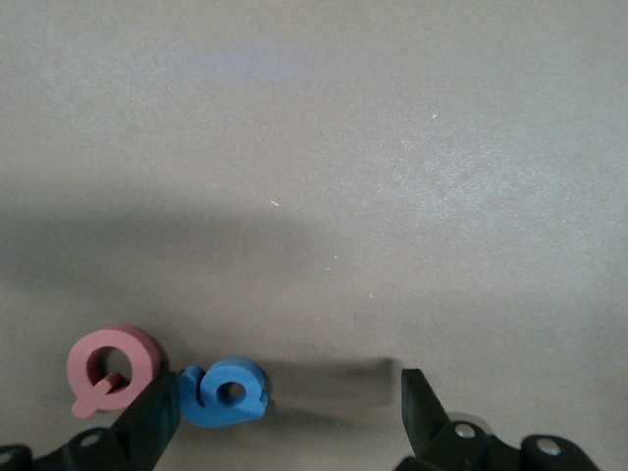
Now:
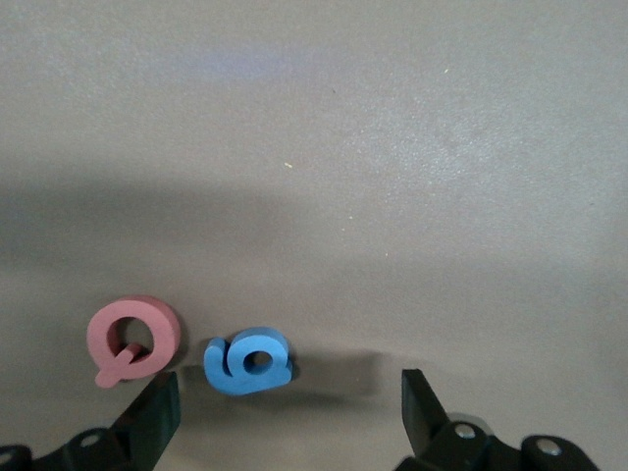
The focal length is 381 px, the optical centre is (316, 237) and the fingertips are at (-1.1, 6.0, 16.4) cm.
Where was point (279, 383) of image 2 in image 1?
[252, 416]
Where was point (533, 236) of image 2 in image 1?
[525, 284]
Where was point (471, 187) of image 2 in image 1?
[459, 231]
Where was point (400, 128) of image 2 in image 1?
[387, 170]
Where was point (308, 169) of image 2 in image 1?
[294, 207]
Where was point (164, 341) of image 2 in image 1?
[142, 373]
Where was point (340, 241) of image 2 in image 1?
[323, 280]
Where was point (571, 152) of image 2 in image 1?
[563, 199]
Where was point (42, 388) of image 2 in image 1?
[21, 415]
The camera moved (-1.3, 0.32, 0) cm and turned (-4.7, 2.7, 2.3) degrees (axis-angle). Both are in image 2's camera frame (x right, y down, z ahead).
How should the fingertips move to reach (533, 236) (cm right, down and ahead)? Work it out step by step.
Match in image 1: (525, 284)
Lens distortion: small
Corrected for the turn = (525, 284) rotated by (4.7, -2.7, -2.3) degrees = (502, 244)
Parallax in x = 502 - 533 = -31 px
Pixels from centre = 502 - 316 = 186 px
Depth = (focal length * move right - pixels from centre * move ahead) / parallax = (381 * (-1.3) - 186 * 0) / (-31) = (-495.3 - 0) / (-31) = -495.3 / (-31) = 16.0 cm
Right of the camera = (x - centre x) * depth / focal length = (533 - 316) * 16.0 / 381 = 9.1 cm
Down from the camera = (y - centre y) * depth / focal length = (236 - 237) * 16.0 / 381 = 0.0 cm
From the fingertips = (right, down, depth) - fingertips = (9.1, 0.0, 16.0) - (-1.1, 6.0, 16.4) = (10.2, -6.0, -0.4) cm
Between the fingers? no
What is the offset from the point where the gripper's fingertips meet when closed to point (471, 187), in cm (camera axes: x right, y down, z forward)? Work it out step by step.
Match in image 1: (459, 231)
Lens distortion: small
Corrected for the turn = (459, 231) rotated by (4.7, -2.7, -2.3) degrees = (439, 195)
Parallax in x = 439 - 471 = -32 px
Pixels from centre = 439 - 316 = 123 px
Depth = (focal length * move right - pixels from centre * move ahead) / parallax = (381 * (-1.3) - 123 * 0) / (-32) = (-495.3 - 0) / (-32) = -495.3 / (-32) = 15.5 cm
Right of the camera = (x - centre x) * depth / focal length = (471 - 316) * 15.5 / 381 = 6.3 cm
Down from the camera = (y - centre y) * depth / focal length = (187 - 237) * 15.5 / 381 = -2.0 cm
From the fingertips = (right, down, depth) - fingertips = (6.3, -2.0, 15.5) - (-1.1, 6.0, 16.4) = (7.4, -8.0, -0.9) cm
Between the fingers? no
